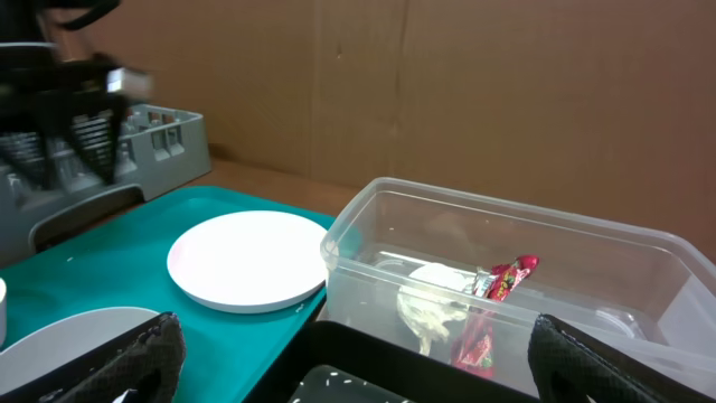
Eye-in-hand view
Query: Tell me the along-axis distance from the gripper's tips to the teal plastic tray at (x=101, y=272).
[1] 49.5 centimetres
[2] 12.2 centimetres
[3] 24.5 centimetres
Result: [3]
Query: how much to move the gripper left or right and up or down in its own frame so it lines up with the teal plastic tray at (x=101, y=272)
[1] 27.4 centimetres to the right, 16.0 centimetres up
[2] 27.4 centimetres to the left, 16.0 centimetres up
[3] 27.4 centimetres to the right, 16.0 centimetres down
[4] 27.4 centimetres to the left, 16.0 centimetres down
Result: [4]
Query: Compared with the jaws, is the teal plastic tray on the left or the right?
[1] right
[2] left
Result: [2]
